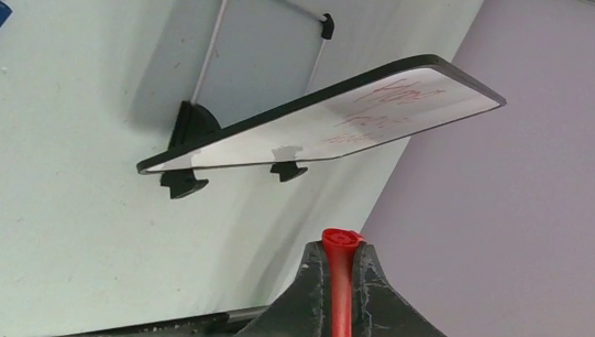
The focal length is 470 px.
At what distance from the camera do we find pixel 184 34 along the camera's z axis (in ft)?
1.109

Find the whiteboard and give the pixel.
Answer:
(321, 131)

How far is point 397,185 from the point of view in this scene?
2.891 ft

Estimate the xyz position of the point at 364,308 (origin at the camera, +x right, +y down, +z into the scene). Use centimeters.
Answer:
(1.3, 2.6, 8.7)

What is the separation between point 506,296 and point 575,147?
0.287 metres

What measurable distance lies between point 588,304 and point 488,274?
165mm

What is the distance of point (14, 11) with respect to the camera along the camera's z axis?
24.9cm

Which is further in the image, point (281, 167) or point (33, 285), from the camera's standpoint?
point (281, 167)

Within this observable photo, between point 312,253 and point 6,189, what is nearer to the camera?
point 312,253

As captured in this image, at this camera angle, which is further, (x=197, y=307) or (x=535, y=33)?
(x=535, y=33)

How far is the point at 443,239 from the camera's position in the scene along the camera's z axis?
83.1cm

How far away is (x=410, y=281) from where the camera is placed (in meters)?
0.841

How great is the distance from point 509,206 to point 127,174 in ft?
2.194

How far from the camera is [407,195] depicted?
2.856 ft

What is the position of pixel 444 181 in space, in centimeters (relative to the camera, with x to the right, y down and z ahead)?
(27.3, 2.3, 84.9)

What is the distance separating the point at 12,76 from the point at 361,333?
25.2 centimetres

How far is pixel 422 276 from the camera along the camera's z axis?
2.734 feet

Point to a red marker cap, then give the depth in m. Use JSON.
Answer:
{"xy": [340, 280], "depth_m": 0.104}

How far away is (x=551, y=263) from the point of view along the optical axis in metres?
0.752
